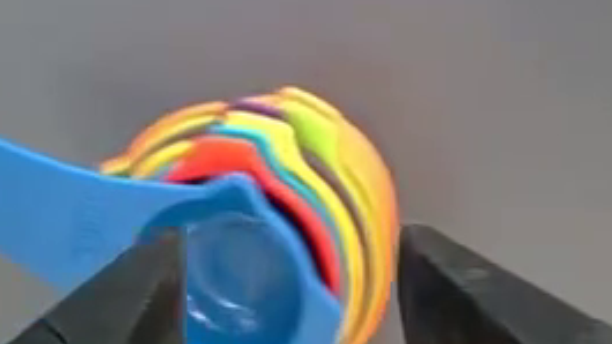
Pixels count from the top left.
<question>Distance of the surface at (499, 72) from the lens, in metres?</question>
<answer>roughly 0.246 metres</answer>
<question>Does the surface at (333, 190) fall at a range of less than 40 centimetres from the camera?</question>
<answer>yep</answer>
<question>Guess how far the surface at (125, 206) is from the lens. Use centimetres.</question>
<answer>roughly 19.8 centimetres</answer>
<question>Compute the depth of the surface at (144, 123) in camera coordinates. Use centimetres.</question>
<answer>roughly 27.6 centimetres</answer>
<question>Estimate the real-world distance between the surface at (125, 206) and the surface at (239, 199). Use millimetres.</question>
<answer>roughly 32 millimetres</answer>
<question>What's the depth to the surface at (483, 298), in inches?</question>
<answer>roughly 3.2 inches</answer>
